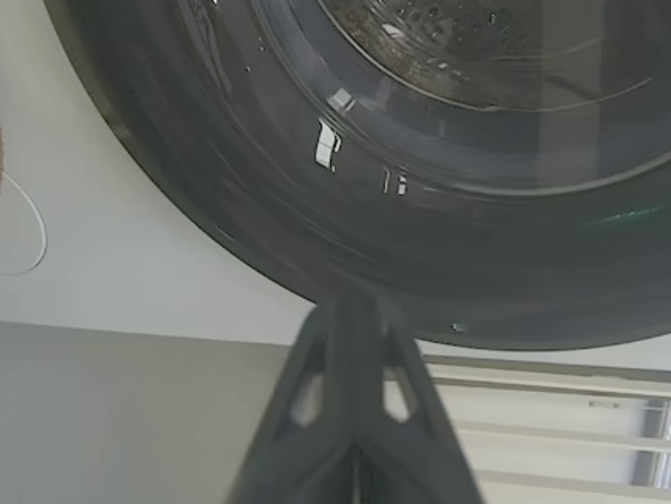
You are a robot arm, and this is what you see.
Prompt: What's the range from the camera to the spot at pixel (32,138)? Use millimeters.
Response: 464 mm

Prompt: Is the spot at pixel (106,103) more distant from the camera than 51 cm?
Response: no

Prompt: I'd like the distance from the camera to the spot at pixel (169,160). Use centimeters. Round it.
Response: 40 cm

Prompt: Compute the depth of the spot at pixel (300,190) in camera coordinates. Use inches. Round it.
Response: 16 in

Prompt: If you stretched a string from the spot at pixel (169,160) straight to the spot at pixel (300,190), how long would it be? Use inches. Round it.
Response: 3 in

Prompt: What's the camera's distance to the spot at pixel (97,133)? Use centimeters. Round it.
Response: 45 cm

